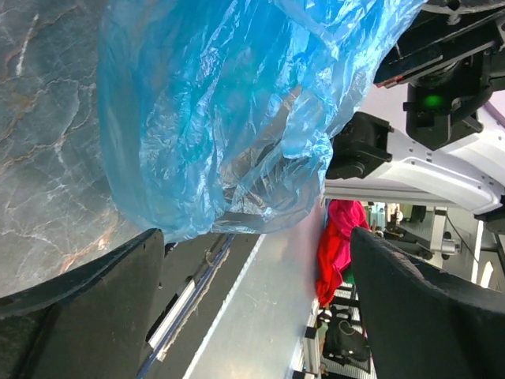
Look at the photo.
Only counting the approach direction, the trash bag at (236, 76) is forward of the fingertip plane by 39 millimetres.
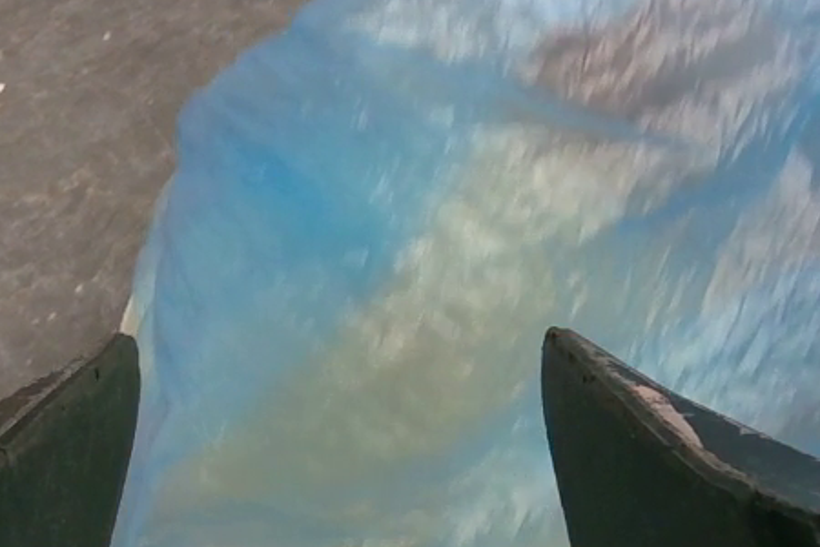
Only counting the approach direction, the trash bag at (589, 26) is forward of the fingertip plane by 97 millimetres.
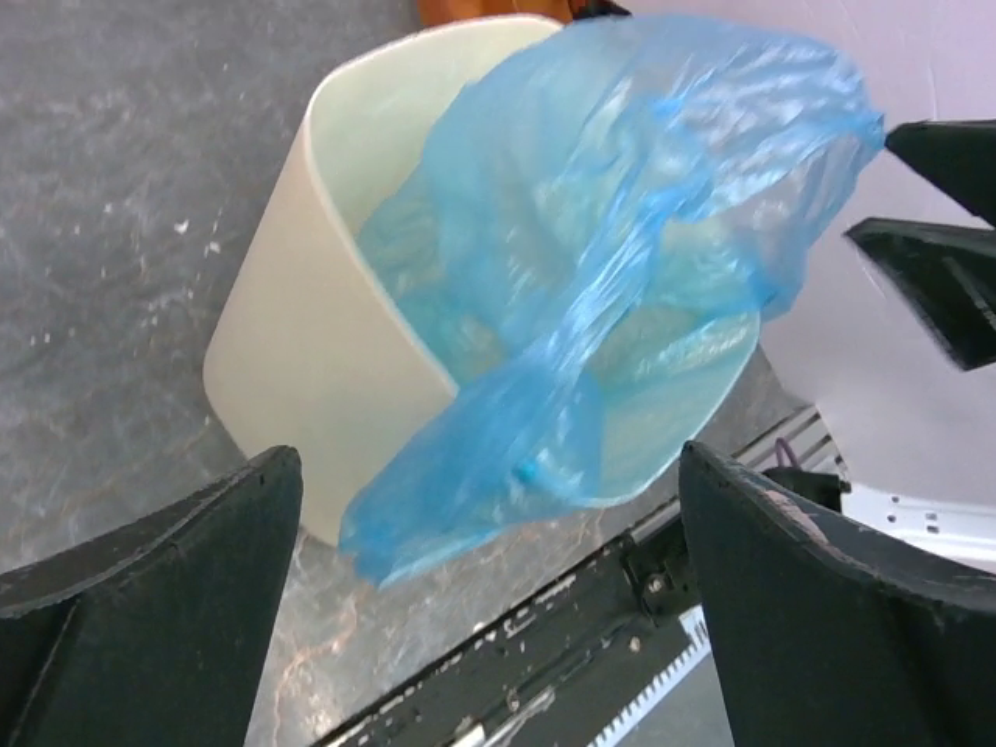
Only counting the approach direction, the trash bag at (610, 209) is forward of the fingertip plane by 76 millimetres.
